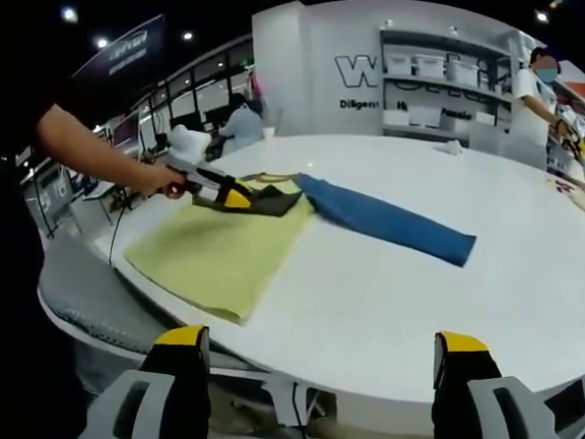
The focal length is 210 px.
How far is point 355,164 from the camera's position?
640 mm

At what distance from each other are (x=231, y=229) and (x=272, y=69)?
9.225ft

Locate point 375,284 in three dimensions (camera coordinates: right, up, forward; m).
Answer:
(0.098, -0.077, 0.235)

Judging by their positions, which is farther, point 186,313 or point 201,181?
point 201,181

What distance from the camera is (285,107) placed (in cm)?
257.1

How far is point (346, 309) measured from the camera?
0.211 meters

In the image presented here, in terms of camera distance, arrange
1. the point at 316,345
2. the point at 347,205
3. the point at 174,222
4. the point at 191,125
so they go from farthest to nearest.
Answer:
the point at 191,125
the point at 174,222
the point at 347,205
the point at 316,345

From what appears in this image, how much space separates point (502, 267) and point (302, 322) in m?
0.298

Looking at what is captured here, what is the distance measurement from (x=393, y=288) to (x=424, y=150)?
2.586 ft

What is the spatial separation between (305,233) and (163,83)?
595.0 cm

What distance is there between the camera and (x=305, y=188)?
0.498 metres

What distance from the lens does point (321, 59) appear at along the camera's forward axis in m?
2.252

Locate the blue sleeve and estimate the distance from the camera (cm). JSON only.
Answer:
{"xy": [387, 222], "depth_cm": 33.8}

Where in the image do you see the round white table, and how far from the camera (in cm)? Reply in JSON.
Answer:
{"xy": [458, 305], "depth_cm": 17.5}

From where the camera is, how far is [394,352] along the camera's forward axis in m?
0.155

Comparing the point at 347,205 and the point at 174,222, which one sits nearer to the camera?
the point at 347,205

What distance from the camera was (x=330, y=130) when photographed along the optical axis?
8.926ft

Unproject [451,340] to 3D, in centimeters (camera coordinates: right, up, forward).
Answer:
(7.5, -5.8, 6.9)

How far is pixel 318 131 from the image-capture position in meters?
2.791
